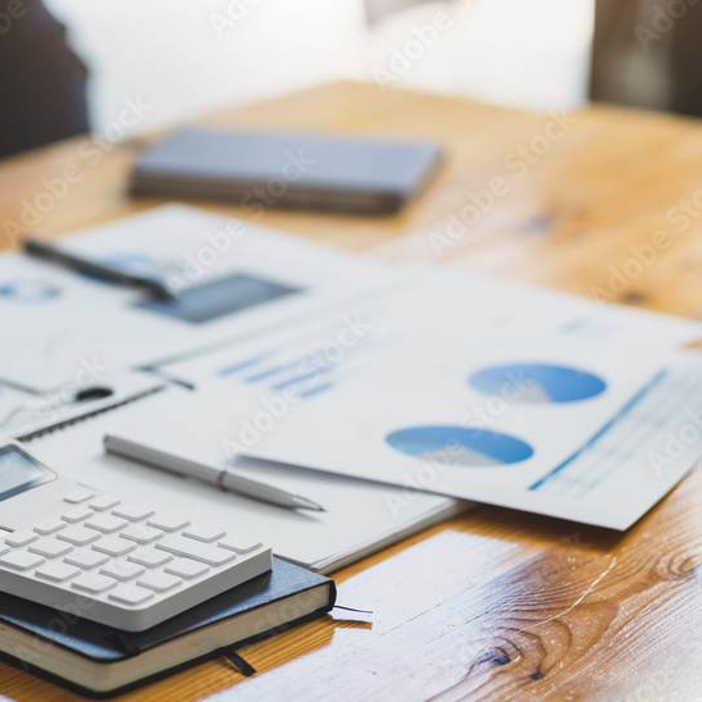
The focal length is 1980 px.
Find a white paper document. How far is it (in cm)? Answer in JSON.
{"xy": [96, 313], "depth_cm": 107.1}
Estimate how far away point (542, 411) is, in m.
0.92
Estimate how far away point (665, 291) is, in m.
1.07
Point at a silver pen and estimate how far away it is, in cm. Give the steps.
Position in the image: (208, 473)
Endpoints: (103, 440), (323, 509)
Apparent size = √((323 - 103)² + (509 - 440)²) = 231 px
Real size ≈ 10.0 cm
Depth = focal length × real size / apparent size = 1980 × 10.0 / 231 = 85.7 cm
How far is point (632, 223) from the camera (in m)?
1.19
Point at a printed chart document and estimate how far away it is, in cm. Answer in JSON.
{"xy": [477, 395], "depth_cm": 93.8}
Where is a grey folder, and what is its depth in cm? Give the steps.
Position in the image: (286, 171)
Endpoints: (135, 165), (432, 171)
Apparent size = √((432 - 135)² + (171 - 165)²) = 297 px
Real size ≈ 19.3 cm
Depth = focal length × real size / apparent size = 1980 × 19.3 / 297 = 128.7 cm
